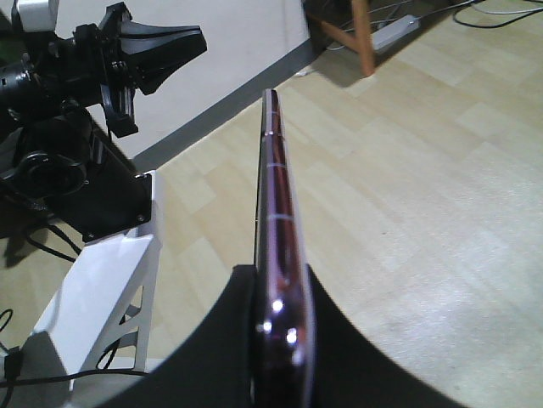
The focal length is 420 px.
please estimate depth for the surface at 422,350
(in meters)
Around 1.072 m
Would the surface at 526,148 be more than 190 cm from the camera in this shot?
No
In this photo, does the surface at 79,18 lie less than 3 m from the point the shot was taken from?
Yes
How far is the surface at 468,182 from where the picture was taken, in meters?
Around 1.313 m
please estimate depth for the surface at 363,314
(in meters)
Around 1.162 m
